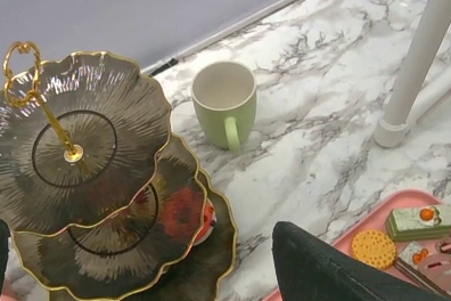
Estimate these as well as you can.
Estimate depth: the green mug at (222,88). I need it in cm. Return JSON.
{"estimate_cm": 59.2}
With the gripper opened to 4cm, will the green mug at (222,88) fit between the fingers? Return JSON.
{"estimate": false}
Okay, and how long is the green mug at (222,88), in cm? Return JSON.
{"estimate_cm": 11.1}
